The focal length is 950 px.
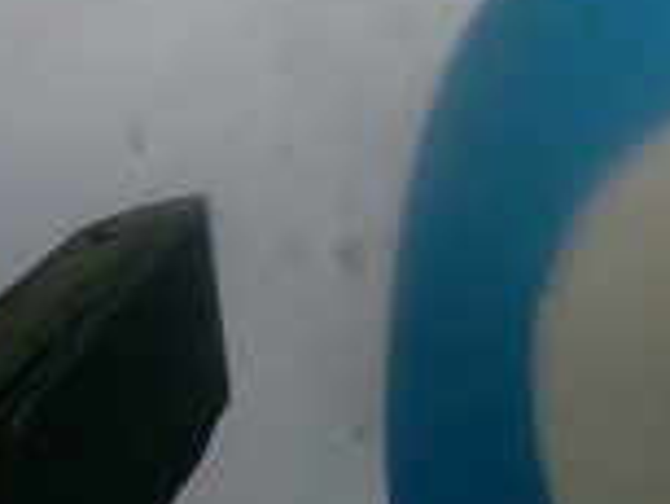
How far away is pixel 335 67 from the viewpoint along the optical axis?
23.1cm

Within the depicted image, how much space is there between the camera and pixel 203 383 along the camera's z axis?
0.324 ft

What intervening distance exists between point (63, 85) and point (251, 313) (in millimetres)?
71

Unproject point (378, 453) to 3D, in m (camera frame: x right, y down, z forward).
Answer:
(0.012, 0.049, 0.237)

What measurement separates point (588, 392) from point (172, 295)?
0.052 m

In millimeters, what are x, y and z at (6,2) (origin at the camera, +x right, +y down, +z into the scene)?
(-77, -60, 242)

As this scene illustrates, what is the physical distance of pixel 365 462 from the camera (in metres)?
0.238

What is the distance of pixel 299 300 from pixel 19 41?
0.091 metres

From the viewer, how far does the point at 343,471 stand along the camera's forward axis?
239 millimetres

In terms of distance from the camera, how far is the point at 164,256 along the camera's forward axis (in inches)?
3.43

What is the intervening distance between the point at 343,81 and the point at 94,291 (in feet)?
0.522

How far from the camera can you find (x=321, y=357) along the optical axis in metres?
0.237

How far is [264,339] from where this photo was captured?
0.239 metres

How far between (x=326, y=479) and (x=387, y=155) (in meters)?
0.080

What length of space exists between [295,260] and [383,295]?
23mm

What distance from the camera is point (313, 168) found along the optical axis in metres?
0.234

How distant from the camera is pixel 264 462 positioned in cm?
24.2

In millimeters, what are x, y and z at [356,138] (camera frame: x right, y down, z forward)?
(6, -28, 232)
